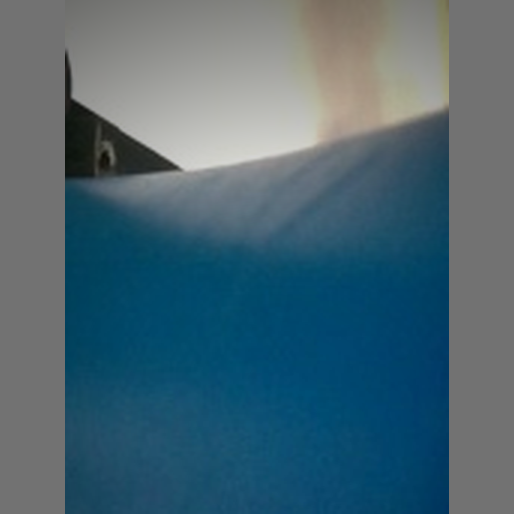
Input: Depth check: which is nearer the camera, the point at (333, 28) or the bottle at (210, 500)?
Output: bottle at (210, 500)
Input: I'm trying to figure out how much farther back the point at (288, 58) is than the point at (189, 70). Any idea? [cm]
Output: 6.5
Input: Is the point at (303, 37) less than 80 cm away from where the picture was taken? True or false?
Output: true
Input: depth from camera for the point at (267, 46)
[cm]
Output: 33.6
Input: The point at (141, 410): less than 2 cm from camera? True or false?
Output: false
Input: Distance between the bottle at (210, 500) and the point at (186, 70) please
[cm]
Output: 26.3
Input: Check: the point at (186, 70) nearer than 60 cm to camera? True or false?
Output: true
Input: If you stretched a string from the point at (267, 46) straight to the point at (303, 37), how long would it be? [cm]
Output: 3.7
